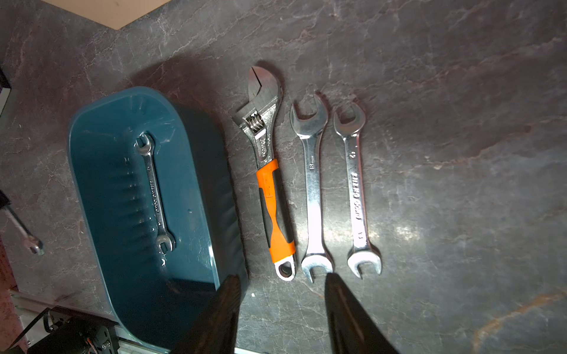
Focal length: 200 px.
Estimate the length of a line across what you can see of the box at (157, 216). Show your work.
Physical size ~ 17.1 cm
Edges: (90, 236), (233, 195)
Size in the image = sqrt((233 - 90)**2 + (236 - 195)**2) = 149 px
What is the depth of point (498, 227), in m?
0.153
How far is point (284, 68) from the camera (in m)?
0.187
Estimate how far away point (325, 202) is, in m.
0.195
